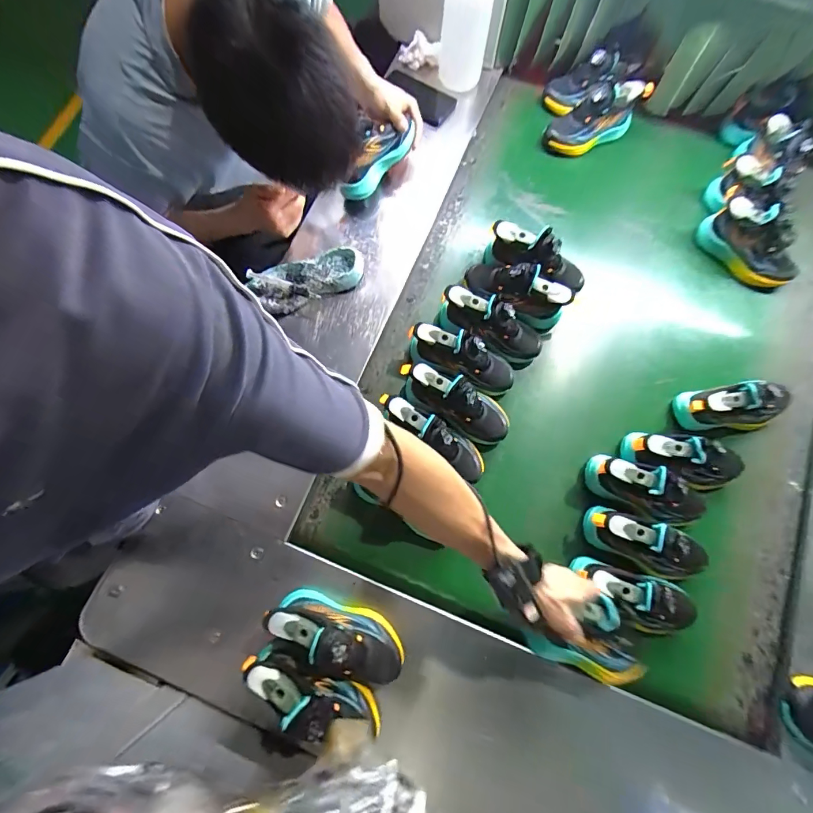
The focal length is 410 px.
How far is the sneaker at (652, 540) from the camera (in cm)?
63.6
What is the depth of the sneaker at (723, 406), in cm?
68.1
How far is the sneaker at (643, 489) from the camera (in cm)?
65.3
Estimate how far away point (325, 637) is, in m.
0.54
